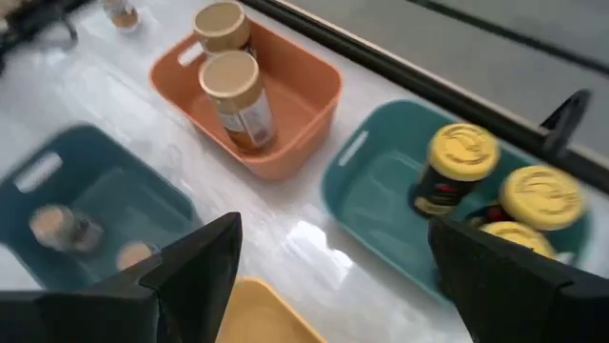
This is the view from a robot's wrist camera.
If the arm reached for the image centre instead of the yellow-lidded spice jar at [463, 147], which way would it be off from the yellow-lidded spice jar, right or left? left
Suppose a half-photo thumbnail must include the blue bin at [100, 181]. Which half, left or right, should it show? left
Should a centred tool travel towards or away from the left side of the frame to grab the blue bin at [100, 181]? towards
